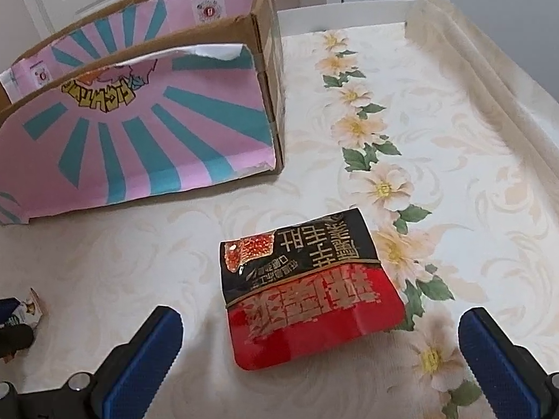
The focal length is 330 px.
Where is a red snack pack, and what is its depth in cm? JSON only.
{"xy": [307, 288], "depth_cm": 13.9}
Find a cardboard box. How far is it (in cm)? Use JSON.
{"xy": [104, 39], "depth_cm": 24.4}
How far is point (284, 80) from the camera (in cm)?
26.9
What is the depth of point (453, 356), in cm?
12.8
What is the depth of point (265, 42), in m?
0.149
